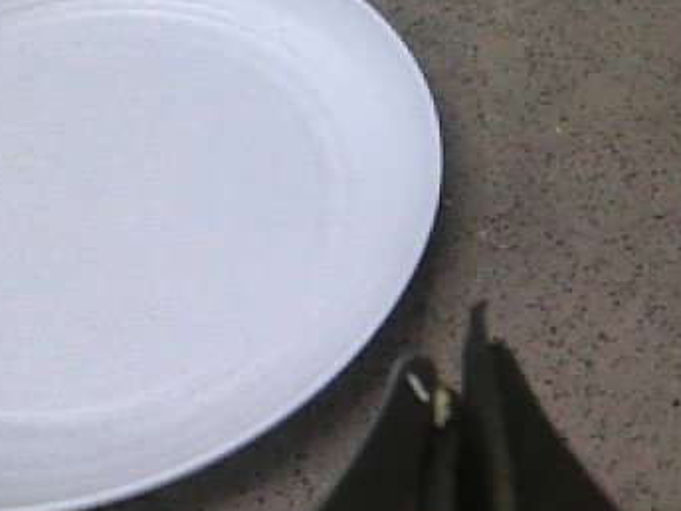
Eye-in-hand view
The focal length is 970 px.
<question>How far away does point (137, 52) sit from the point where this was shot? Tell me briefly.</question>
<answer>Around 14.2 inches.</answer>
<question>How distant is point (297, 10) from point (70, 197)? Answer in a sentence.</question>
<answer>I get 4.0 inches.</answer>
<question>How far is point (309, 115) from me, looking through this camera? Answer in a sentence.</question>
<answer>I'd say 13.4 inches.</answer>
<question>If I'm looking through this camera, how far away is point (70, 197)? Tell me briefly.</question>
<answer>Maybe 12.9 inches.</answer>
